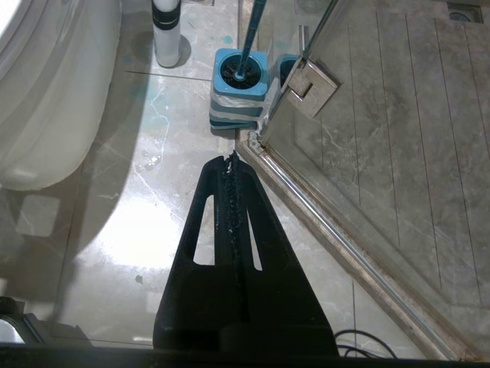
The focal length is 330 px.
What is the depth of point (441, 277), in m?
0.545
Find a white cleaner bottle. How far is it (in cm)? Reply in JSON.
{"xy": [169, 27], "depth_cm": 68.4}
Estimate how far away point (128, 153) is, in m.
0.730
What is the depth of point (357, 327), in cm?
62.3
